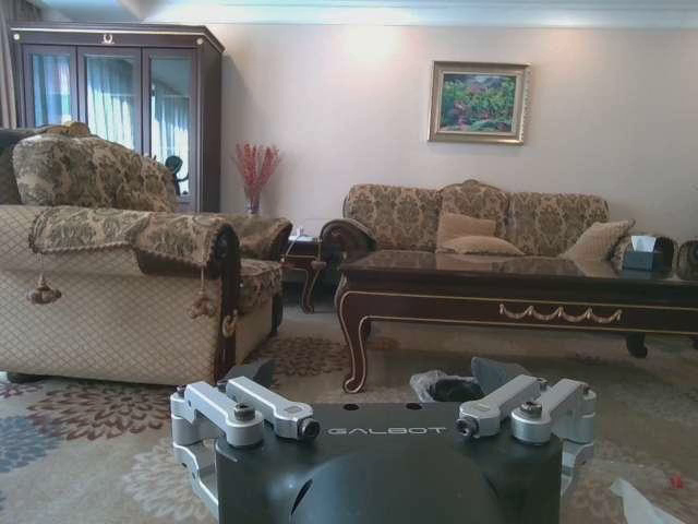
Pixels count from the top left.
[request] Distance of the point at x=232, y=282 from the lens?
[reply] ~1.62 m
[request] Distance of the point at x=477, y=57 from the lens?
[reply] ~3.55 m
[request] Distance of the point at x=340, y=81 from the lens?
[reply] ~3.63 m
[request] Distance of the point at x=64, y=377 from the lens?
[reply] ~1.69 m
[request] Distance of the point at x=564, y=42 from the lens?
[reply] ~3.50 m
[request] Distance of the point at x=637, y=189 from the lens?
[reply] ~3.59 m
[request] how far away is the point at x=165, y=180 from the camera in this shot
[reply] ~2.30 m
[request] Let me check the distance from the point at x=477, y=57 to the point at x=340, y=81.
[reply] ~1.15 m
